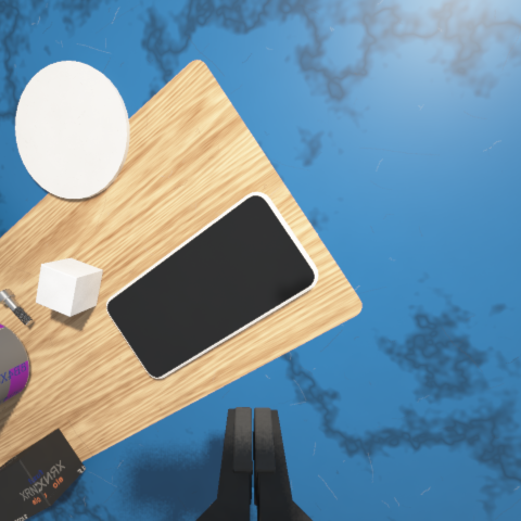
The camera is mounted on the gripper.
how far from the phone at [213, 287] are the gripper tips right now
Measure in cm. Just the number.
Answer: 11.9
how far from the coaster at [72, 129] are the gripper tips right now
Measure in cm. Just the number.
Answer: 24.3
how far from the cube at [68, 286] are the gripper tips right now
Measure in cm. Just the number.
Answer: 17.6
how far from the box at [29, 480] are the gripper tips right now
Measure in cm. Just the number.
Answer: 24.6
how far from the bolt at [14, 305] are the gripper tips right now
Measure in cm. Just the number.
Answer: 25.3
how far from the surface at [363, 395] are the gripper tips right now
Measure in cm. Just the number.
Answer: 13.0
